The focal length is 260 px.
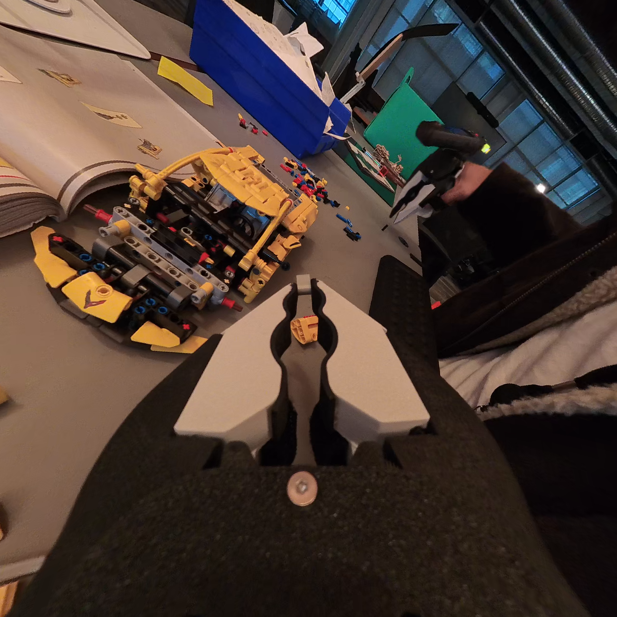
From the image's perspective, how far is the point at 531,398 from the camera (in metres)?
0.22

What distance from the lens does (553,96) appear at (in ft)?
14.72

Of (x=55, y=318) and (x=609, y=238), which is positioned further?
(x=609, y=238)

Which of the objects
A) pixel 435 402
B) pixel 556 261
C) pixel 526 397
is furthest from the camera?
pixel 556 261

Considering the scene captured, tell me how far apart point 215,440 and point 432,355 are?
0.31m

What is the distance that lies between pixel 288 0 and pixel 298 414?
6682 millimetres

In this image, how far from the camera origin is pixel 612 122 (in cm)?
387.7

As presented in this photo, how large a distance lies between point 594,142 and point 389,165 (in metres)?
6.40

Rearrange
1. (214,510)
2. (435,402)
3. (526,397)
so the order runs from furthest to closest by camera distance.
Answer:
(526,397) > (435,402) > (214,510)

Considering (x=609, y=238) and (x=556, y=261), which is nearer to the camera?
(x=609, y=238)

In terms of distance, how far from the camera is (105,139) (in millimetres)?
197

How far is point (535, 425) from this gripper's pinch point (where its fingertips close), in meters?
0.22

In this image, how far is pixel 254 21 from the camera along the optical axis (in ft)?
1.56

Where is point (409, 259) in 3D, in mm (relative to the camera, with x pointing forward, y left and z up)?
(581, -226, 111)

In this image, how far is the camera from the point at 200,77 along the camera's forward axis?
45.1 cm

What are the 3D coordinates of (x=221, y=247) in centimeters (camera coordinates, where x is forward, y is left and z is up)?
(19.8, 6.7, 4.6)

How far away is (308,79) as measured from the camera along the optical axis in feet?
1.64

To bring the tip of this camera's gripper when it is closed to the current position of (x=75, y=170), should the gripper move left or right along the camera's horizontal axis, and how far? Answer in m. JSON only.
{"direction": "left", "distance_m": 0.147}

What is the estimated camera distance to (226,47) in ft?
1.46

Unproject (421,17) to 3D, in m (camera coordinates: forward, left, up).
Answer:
(4.773, -2.077, 5.359)

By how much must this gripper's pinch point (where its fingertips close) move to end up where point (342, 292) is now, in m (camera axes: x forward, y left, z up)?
(0.179, -0.044, 0.006)

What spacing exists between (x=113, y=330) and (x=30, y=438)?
0.06 m

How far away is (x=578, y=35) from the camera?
3.39 metres

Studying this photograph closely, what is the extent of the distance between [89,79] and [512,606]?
0.44 m

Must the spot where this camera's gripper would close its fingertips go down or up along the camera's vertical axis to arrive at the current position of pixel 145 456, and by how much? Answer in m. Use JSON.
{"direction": "down", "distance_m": 0.048}

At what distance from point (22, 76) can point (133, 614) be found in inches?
11.87
